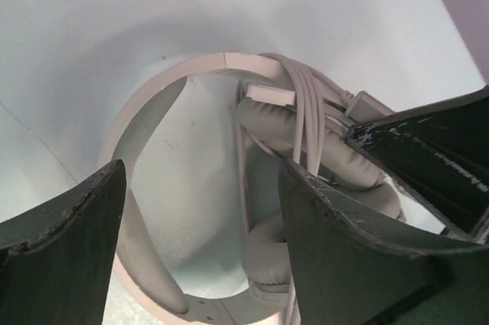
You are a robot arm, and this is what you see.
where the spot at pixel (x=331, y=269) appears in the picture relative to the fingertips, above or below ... Below.
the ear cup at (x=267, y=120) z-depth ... 0.228 meters.
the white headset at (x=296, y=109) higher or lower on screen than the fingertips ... Higher.
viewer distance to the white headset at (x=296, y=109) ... 0.209 meters.
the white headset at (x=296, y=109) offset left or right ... Right by 0.053 meters.
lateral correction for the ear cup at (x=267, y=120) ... Right.
